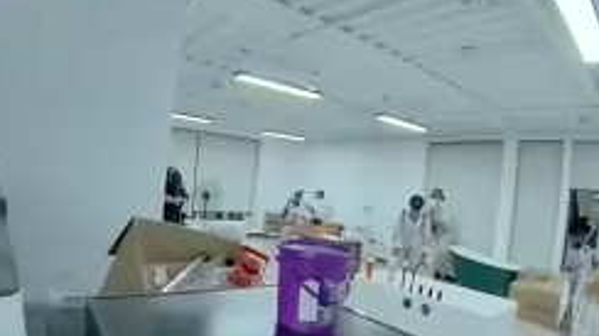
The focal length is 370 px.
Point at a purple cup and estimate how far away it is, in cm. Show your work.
Position in the image: (310, 268)
Edges: (278, 286), (349, 286)
Apparent size = 349 - 278 = 71 px
Actual size ≈ 14.6 cm
Distance from the camera = focal length * actual size / apparent size = 370 * 14.6 / 71 = 76.1 cm
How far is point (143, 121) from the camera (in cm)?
178.9
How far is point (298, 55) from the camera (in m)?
3.737
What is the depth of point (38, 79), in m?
1.424
